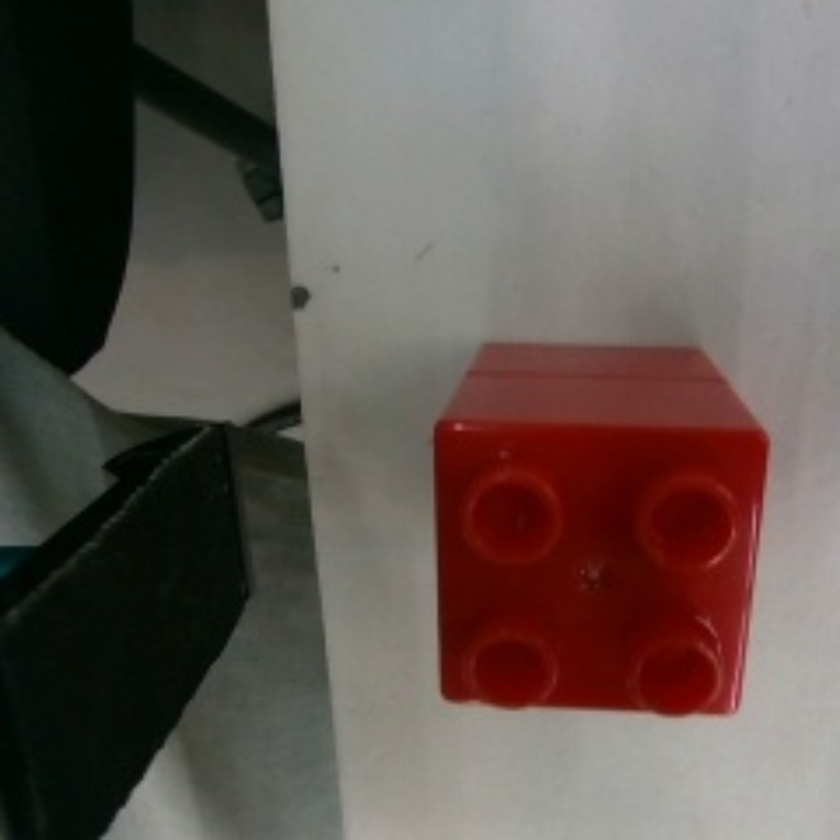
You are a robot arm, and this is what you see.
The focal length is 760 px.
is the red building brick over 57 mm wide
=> No.
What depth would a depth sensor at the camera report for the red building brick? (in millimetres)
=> 72
